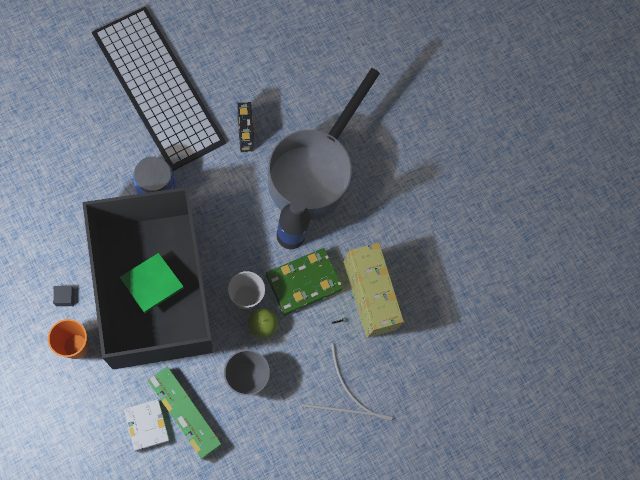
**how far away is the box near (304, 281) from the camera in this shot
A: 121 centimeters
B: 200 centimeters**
B

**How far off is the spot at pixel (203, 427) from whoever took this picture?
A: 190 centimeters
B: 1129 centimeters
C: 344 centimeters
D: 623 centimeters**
A

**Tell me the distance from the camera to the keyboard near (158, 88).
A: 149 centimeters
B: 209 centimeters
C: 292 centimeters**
B

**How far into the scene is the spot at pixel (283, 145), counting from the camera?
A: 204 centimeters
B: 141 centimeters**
A

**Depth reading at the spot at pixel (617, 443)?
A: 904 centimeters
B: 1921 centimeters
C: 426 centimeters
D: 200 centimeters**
D

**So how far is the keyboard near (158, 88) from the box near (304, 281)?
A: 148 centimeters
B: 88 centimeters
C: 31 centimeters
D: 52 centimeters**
D

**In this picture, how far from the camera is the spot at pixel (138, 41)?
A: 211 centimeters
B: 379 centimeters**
A

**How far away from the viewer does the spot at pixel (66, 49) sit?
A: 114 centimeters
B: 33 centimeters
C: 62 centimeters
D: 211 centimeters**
D

